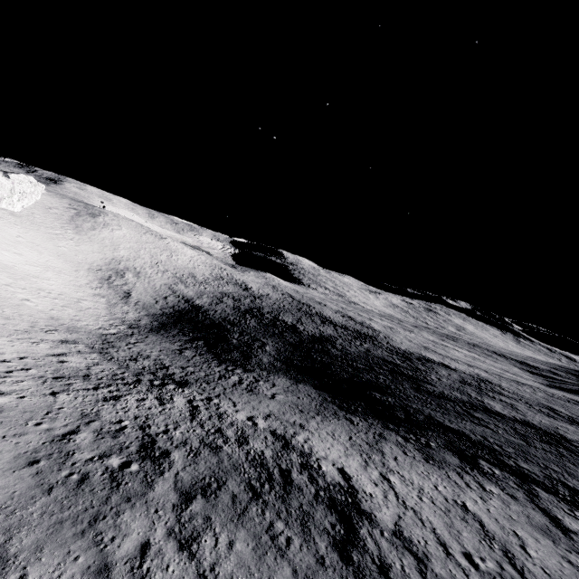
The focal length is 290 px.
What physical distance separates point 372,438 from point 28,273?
55336 mm

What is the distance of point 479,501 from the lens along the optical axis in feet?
55.8

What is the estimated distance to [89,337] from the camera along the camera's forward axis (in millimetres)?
36094

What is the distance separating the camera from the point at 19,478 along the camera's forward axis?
1012 cm

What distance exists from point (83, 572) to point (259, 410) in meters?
17.9

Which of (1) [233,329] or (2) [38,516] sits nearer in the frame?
(2) [38,516]

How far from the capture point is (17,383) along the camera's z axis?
17594 mm

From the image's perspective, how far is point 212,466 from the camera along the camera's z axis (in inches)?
563

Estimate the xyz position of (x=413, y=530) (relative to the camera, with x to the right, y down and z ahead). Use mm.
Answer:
(5599, 10853, 13031)

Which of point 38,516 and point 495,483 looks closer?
point 38,516

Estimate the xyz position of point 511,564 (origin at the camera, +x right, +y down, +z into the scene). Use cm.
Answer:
(945, 1168, 1231)

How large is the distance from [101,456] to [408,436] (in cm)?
2344

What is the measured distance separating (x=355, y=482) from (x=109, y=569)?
40.4 ft

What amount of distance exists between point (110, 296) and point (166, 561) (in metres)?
60.2

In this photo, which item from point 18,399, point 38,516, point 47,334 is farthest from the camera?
point 47,334

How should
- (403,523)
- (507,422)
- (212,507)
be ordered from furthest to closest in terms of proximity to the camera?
(507,422) → (403,523) → (212,507)

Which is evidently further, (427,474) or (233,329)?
(233,329)

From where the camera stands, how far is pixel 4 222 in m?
55.2

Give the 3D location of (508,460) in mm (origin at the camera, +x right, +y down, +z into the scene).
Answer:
(18341, 14257, 24203)

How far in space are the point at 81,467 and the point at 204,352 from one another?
3233 cm

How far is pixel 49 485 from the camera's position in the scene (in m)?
10.2

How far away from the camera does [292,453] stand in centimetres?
1794

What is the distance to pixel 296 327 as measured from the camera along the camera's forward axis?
71.3 meters
